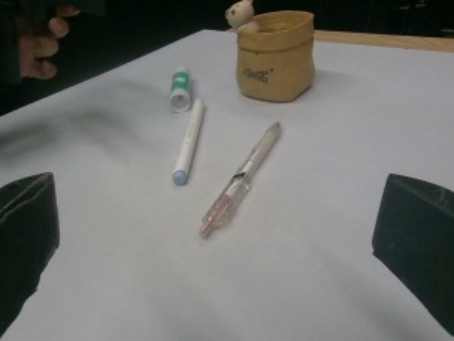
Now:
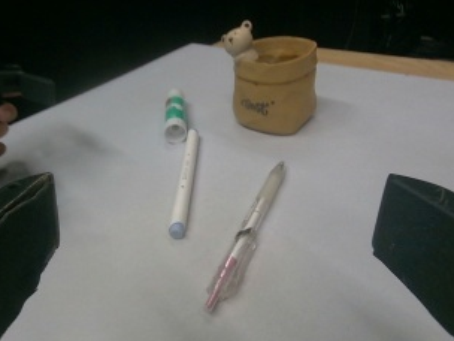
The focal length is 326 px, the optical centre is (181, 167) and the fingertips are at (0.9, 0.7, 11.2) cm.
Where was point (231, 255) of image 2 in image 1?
[226, 193]
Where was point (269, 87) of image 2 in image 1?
[268, 55]
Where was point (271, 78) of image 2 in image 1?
[269, 46]
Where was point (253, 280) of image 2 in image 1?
[244, 215]
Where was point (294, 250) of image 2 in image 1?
[285, 196]
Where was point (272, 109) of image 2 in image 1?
[271, 77]
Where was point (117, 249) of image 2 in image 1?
[125, 194]
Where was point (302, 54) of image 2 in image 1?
[299, 24]
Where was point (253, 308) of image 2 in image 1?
[242, 234]
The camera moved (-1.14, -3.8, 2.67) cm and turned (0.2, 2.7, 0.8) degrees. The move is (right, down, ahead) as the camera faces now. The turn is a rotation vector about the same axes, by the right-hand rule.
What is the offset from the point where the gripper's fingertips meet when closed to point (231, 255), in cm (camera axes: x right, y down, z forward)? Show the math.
Match in image 1: (226, 193)
Lens distortion: small
Corrected for the turn = (226, 193) rotated by (-0.2, -2.7, -0.8) degrees = (211, 193)
Disparity in y = 193 - 255 = -62 px
Pixels from centre = 193 - 167 = 26 px
Depth = (focal length * move down - pixels from centre * move ahead) / disparity = (326 * (-3.8) - 26 * 2.67) / (-62) = (-1238.8 - 69.42) / (-62) = -1308.22 / (-62) = 21.1 cm
Right of the camera = (x - centre x) * depth / focal length = (231 - 181) * 21.1 / 326 = 3.2 cm
Down from the camera = (y - centre y) * depth / focal length = (255 - 167) * 21.1 / 326 = 5.7 cm
From the fingertips = (right, down, depth) - fingertips = (3.2, 5.7, 21.1) - (0.9, 0.7, 11.2) = (2.3, 5.0, 9.9) cm
Between the fingers? no
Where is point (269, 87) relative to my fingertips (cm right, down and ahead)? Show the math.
Match in image 1: (268, 55)
Lens distortion: small
Corrected for the turn = (268, 55) rotated by (-0.2, -2.7, -0.8) degrees = (250, 56)
Disparity in y = 56 - 87 = -31 px
Pixels from centre = 56 - 167 = -111 px
Depth = (focal length * move down - pixels from centre * move ahead) / disparity = (326 * (-3.8) - (-111) * 2.67) / (-31) = (-1238.8 - (-296.37)) / (-31) = -942.43 / (-31) = 30.4 cm
Right of the camera = (x - centre x) * depth / focal length = (269 - 181) * 30.4 / 326 = 8.2 cm
Down from the camera = (y - centre y) * depth / focal length = (87 - 167) * 30.4 / 326 = -7.5 cm
From the fingertips = (right, down, depth) - fingertips = (8.2, -7.5, 30.4) - (0.9, 0.7, 11.2) = (7.3, -8.2, 19.2) cm
Between the fingers? no
